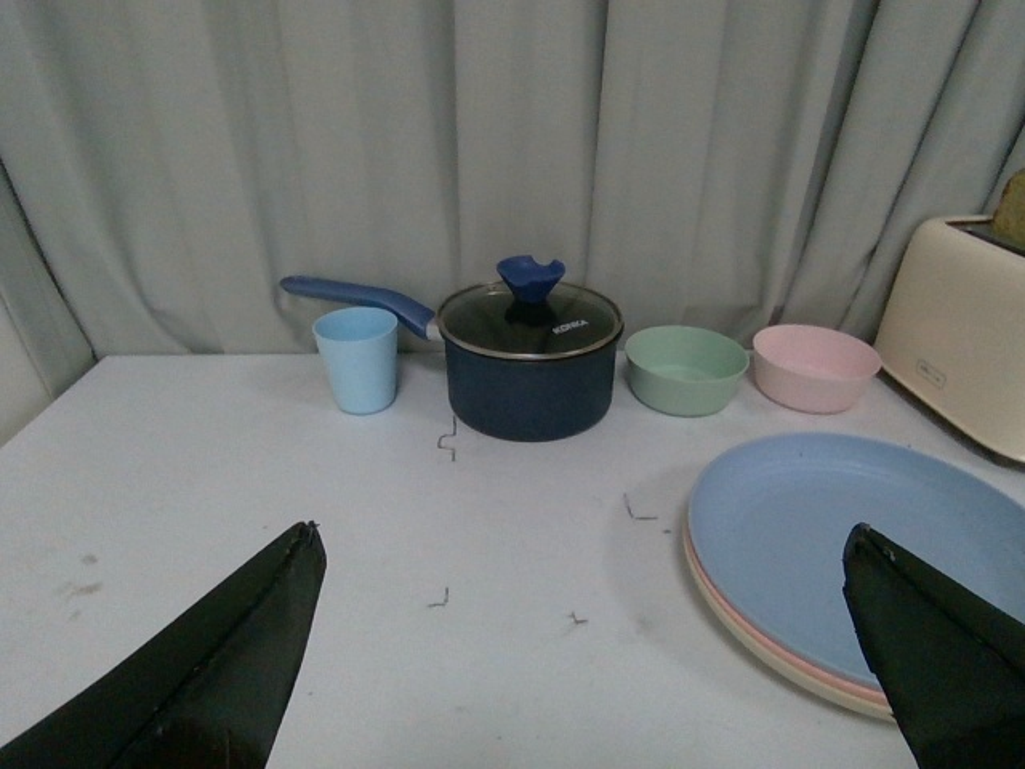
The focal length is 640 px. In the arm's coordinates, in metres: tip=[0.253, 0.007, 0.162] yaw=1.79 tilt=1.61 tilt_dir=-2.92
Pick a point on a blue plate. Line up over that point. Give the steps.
Blue plate: pixel (777, 503)
Spot straight below the gripper: below the image
Gap right in the image ~ 0.201 m
Gap up in the image ~ 0.310 m
Image right, in the arm's axes = (cos(yaw), sin(yaw)) = (cos(1.79), sin(1.79)) = (-0.217, 0.976)
Image up, in the arm's axes = (-sin(yaw), cos(yaw)) = (-0.976, -0.217)
Move = gap right * image right + gap up * image up = 0.201 * (-0.217, 0.976) + 0.310 * (-0.976, -0.217) = (-0.346, 0.129) m
New position = tip + move = (0.253, 0.007) + (-0.346, 0.129) = (-0.093, 0.136) m
Distance to move = sqrt((-0.346)**2 + 0.129**2) = 0.369 m
Already lined up (within 0.02 m)? 0.369 >= 0.02, so no
